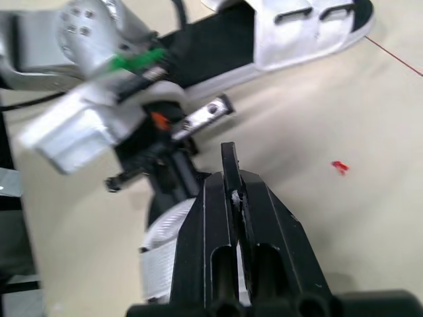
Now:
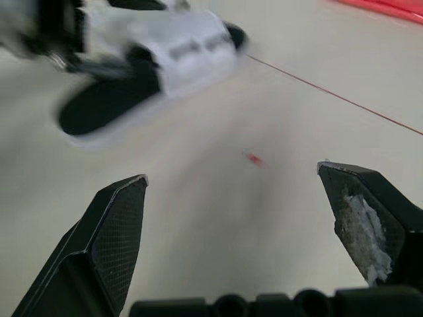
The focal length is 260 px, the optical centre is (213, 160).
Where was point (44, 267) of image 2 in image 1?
on the gripper
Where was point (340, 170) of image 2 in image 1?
on the gripper
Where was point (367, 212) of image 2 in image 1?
on the gripper
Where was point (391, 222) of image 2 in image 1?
on the gripper
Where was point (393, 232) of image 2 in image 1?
on the gripper
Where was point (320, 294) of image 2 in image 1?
on the gripper
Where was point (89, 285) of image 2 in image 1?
on the gripper
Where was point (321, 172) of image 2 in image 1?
on the gripper
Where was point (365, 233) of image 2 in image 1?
on the gripper
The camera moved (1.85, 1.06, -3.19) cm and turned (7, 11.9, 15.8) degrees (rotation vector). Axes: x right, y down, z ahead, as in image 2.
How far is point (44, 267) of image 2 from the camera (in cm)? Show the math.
Same point in image 1: it moves with the camera, so can't triangulate
Depth by eye ≈ 5.7 cm
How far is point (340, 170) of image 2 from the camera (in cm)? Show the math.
Same point in image 1: it moves with the camera, so can't triangulate
Depth by eye ≈ 8.6 cm
